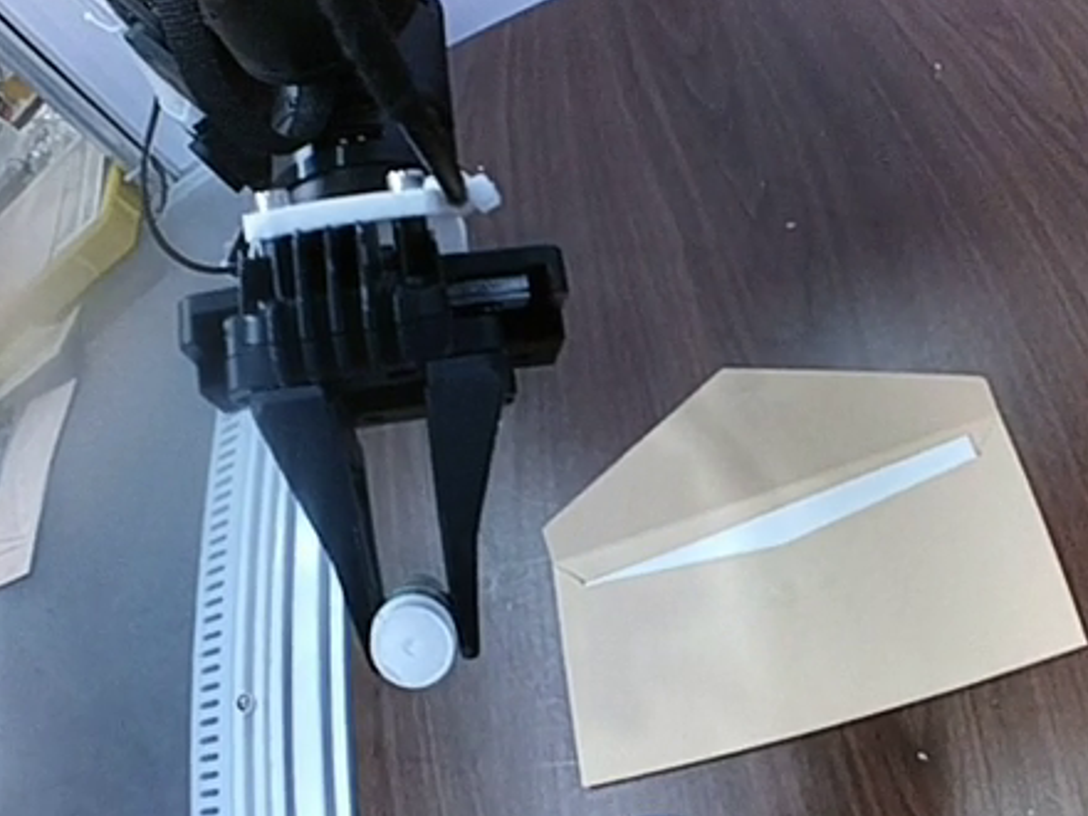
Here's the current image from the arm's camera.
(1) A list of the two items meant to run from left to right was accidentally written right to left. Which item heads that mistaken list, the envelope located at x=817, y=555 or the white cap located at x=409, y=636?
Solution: the envelope
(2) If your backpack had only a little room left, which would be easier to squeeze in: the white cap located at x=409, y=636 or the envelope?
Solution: the white cap
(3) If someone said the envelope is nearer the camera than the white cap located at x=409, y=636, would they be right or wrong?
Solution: wrong
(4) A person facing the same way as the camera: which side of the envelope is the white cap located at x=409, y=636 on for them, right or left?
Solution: left
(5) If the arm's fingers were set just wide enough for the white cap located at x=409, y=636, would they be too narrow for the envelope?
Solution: yes
